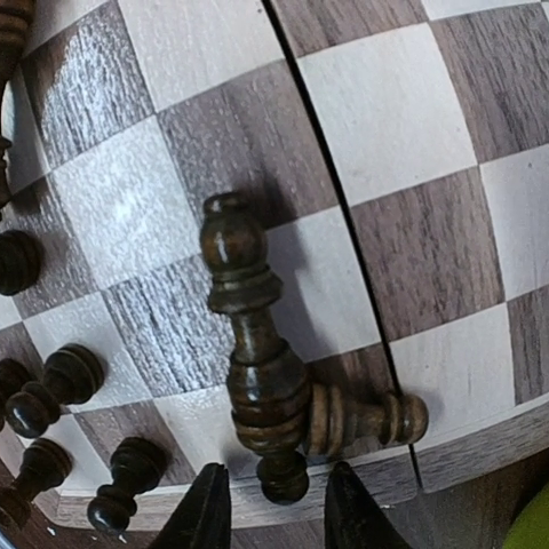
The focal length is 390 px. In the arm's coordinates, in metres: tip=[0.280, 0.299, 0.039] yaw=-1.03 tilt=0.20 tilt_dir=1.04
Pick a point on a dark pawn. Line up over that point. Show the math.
Dark pawn: pixel (6, 269)
Spot straight below the gripper: (276, 479)
Gap right in the picture ≈ -0.061 m
Gap up in the picture ≈ 0.059 m
Picture right, in the arm's axes = (cos(yaw), sin(yaw)) = (cos(-1.03), sin(-1.03)) = (0.515, -0.857)
Picture up, in the arm's axes = (-sin(yaw), cos(yaw)) = (0.857, 0.515)
Move = gap right × picture right + gap up × picture up = -0.061 × (0.515, -0.857) + 0.059 × (0.857, 0.515) = (0.019, 0.083) m
New position = tip + move = (0.280, 0.299) + (0.019, 0.083) = (0.299, 0.382) m
Length of the move = √(0.019² + 0.083²) = 0.085 m
Already lined up (within 0.02 m)? 0.085 ≥ 0.02, so no
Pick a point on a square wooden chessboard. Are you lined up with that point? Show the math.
Square wooden chessboard: pixel (426, 151)
Spot straight below the gripper: (276, 479)
Gap right in the picture ≈ 0.030 m
Gap up in the picture ≈ 0.081 m
Picture right, in the arm's axes = (cos(yaw), sin(yaw)) = (cos(-1.03), sin(-1.03)) = (0.515, -0.857)
Picture up, in the arm's axes = (-sin(yaw), cos(yaw)) = (0.857, 0.515)
Move = gap right × picture right + gap up × picture up = 0.030 × (0.515, -0.857) + 0.081 × (0.857, 0.515) = (0.085, 0.016) m
New position = tip + move = (0.280, 0.299) + (0.085, 0.016) = (0.365, 0.315) m
Length of the move = √(0.085² + 0.016²) = 0.086 m
Lined up (within 0.02 m)? 0.086 ≥ 0.02, so no
